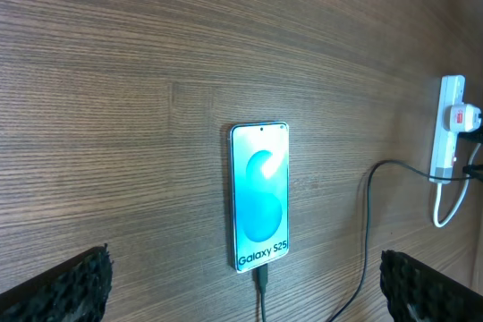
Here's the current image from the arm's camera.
After going 8.1 cm forward, am I still short of the phone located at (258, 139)? Yes or no?
Answer:
yes
State the lateral offset of the phone with respect to the gripper tips. Reply in plain English.
Answer:
The side offset from the fingertips to the phone works out to 0.6 cm to the right.
